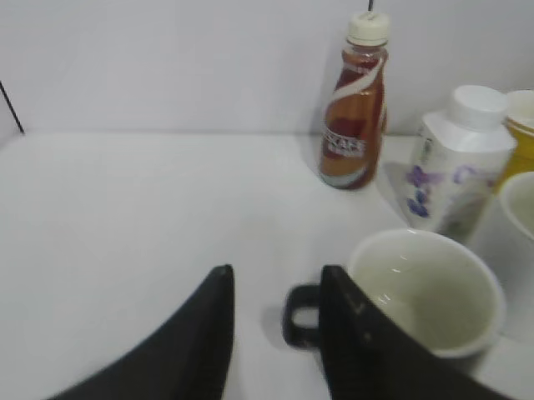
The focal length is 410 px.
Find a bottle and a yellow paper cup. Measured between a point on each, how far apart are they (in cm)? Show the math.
Bottle: pixel (355, 118), depth ≈ 35.2 cm
Yellow paper cup: pixel (520, 121), depth ≈ 37.1 cm
Offset in the image plane ≈ 15.1 cm
Depth offset = 37.1 − 35.2 = 1.9 cm
Total distance = √(offset in the image plane² + depth offset²) = √(15.1² + 1.9²) = 15.2 cm
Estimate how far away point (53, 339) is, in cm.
28.3
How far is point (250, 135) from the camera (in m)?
0.479
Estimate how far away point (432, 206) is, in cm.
33.5
